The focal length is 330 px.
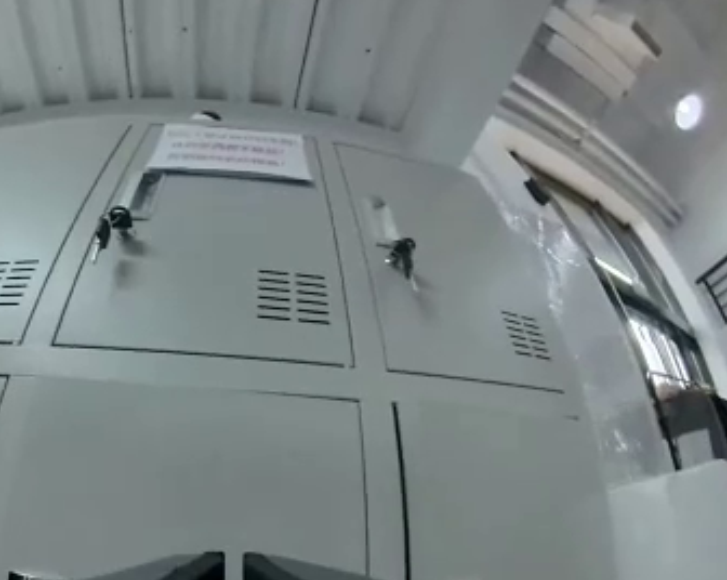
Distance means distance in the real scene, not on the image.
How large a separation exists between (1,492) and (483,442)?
1.294ft

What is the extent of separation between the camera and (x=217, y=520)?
15.6 centimetres

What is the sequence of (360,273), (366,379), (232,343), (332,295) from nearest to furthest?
(232,343), (366,379), (332,295), (360,273)

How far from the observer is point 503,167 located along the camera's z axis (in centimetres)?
237.2

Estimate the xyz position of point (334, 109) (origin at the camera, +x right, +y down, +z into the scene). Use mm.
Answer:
(-89, -832, 1537)

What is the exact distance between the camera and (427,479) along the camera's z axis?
0.237m

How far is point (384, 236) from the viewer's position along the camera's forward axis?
0.420m

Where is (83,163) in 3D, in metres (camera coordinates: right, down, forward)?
(-0.346, -0.202, 0.342)

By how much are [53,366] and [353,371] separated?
0.249 metres

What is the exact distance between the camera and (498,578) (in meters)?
0.207

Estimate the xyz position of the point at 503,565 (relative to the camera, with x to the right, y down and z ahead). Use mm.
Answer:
(135, 208, 216)

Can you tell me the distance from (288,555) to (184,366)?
0.519 ft

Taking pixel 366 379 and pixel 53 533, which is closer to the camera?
pixel 53 533

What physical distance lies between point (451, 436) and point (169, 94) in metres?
1.654

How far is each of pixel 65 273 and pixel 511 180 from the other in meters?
2.467

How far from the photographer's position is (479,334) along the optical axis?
374 millimetres

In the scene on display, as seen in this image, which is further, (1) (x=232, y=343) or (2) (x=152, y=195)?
(2) (x=152, y=195)

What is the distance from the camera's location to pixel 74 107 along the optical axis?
106.6cm

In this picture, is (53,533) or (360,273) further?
(360,273)

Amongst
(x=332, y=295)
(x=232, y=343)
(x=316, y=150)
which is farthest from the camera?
(x=316, y=150)

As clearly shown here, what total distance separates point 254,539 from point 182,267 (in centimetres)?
24.4

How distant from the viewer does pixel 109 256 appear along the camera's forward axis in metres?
0.257

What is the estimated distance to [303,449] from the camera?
0.213 m
